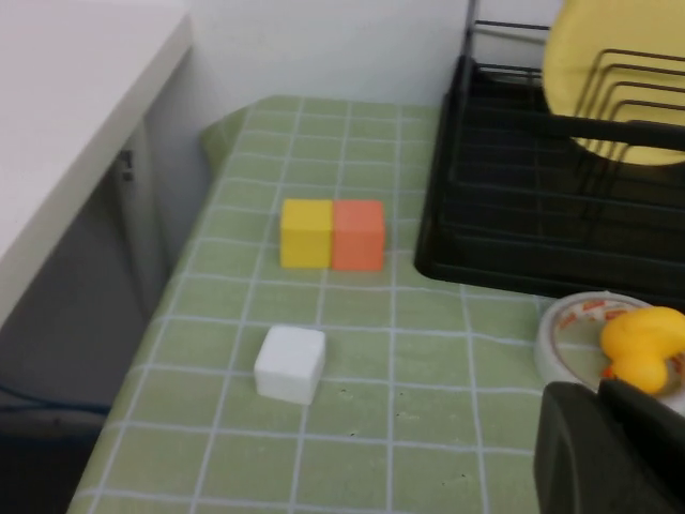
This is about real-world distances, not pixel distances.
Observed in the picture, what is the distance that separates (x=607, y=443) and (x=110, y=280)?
0.80 metres

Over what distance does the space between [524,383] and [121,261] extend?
56.1cm

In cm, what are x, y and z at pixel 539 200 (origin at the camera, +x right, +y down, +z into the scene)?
(16.1, -5.3, 52.2)

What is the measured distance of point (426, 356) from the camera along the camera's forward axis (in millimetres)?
416

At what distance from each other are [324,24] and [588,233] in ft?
1.16

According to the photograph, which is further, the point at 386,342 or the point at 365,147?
the point at 365,147

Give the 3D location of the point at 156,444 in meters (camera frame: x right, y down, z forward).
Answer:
(-0.101, 0.100, 0.362)

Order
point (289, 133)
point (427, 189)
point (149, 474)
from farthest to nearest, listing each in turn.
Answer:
point (289, 133) → point (427, 189) → point (149, 474)

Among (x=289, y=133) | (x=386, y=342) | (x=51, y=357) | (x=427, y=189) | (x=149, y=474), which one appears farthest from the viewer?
(x=51, y=357)

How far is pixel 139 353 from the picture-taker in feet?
1.37

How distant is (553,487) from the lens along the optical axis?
0.339 ft

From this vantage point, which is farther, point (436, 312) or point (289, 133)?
point (289, 133)

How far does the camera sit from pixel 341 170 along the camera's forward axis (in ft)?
1.95

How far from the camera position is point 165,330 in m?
0.43

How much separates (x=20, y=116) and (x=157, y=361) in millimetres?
247

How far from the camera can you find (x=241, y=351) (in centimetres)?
41.7

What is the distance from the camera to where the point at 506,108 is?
662 mm

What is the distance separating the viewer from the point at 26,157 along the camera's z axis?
46.8cm

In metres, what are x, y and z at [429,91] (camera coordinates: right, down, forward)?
(0.098, -0.190, 0.705)

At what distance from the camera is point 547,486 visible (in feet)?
0.35

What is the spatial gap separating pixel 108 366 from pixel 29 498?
25.9 cm

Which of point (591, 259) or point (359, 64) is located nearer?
point (591, 259)

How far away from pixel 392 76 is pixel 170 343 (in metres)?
0.41
